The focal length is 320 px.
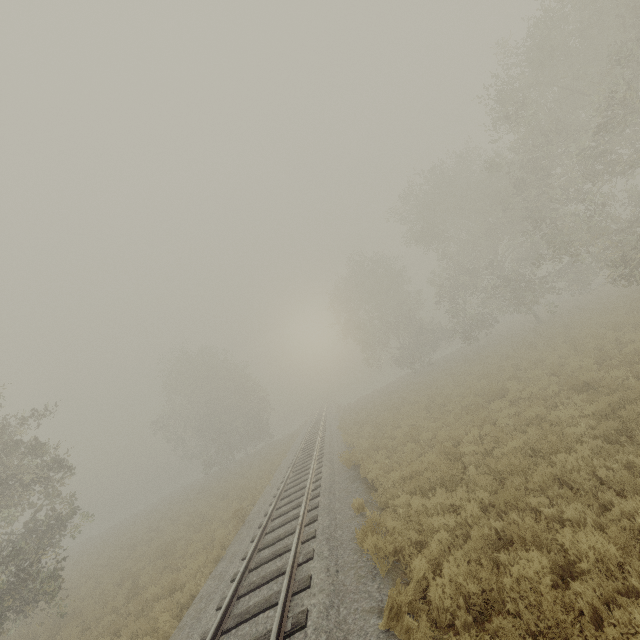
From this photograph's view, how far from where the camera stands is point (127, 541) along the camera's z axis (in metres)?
25.8

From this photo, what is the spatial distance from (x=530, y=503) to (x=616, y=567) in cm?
193

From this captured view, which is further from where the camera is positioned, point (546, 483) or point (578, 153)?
point (578, 153)

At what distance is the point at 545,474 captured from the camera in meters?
6.54

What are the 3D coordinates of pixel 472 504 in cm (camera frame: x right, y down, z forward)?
(322, 390, 677)

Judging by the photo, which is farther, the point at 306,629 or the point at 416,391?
the point at 416,391

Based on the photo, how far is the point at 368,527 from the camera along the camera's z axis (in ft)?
23.0

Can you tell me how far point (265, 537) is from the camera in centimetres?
1043

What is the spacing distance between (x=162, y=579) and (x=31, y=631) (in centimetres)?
795

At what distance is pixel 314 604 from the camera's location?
231 inches

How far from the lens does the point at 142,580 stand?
13258mm

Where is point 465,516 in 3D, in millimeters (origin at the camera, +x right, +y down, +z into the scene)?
(3206, 4330, 7051)

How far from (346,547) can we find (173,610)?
558 cm

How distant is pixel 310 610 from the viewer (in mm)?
5777

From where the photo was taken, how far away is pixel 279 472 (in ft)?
69.5

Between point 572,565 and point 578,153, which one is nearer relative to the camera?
point 572,565

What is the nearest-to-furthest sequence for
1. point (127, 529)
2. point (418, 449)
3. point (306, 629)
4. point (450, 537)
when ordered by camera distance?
point (306, 629)
point (450, 537)
point (418, 449)
point (127, 529)

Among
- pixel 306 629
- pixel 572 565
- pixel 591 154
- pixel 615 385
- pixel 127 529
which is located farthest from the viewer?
pixel 127 529

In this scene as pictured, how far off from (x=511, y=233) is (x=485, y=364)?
1201 centimetres

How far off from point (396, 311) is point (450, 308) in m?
13.4

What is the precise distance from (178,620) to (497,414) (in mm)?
11909
